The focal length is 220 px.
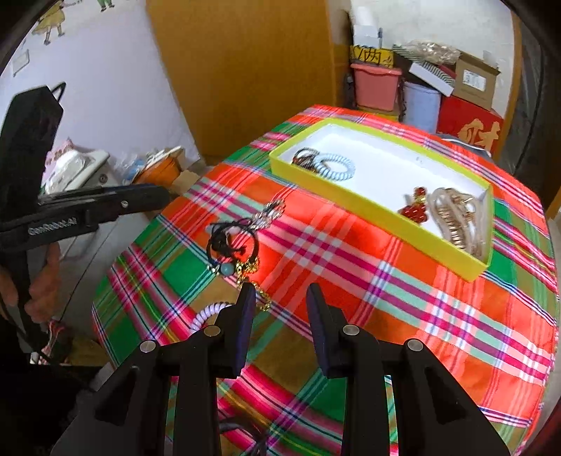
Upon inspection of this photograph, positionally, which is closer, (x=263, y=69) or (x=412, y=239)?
(x=412, y=239)

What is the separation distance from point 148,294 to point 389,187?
12.11 inches

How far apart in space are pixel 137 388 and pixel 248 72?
0.914 m

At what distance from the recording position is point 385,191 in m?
0.236

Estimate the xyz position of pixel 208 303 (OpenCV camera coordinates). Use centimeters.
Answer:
(-6.6, 6.3, 18.6)

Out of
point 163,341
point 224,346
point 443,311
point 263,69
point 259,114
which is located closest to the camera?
point 224,346

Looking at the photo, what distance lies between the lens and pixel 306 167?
0.268m

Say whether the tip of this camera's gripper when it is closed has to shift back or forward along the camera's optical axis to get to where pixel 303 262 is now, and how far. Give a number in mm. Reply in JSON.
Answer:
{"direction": "forward", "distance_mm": 69}

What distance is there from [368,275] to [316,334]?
0.110m

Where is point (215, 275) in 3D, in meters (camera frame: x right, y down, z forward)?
(-0.063, 0.039, 0.203)

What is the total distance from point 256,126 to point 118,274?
0.852 meters

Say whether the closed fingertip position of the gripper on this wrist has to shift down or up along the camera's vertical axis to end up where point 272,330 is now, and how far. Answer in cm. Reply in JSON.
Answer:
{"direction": "down", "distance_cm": 4.1}

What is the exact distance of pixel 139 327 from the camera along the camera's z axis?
17.5 centimetres

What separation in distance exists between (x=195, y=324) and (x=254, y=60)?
0.844 metres

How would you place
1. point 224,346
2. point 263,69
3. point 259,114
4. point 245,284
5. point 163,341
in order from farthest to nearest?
point 259,114, point 263,69, point 163,341, point 245,284, point 224,346

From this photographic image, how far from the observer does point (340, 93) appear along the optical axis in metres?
0.666

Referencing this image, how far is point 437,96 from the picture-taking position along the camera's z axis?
0.602 m

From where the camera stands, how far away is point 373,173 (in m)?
0.258

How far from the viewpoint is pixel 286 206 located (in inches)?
9.63

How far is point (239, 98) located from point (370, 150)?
73.1cm

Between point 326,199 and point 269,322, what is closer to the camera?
point 269,322

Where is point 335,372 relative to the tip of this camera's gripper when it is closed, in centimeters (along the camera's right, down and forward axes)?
(1.9, 1.3, -6.5)

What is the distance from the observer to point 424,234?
0.165 metres

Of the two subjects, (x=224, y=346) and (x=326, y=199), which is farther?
(x=326, y=199)

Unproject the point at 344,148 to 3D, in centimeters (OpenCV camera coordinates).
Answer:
(9.9, -13.2, 29.9)

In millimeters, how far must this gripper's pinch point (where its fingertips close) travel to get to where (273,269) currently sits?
70

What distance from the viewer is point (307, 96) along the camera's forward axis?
666mm
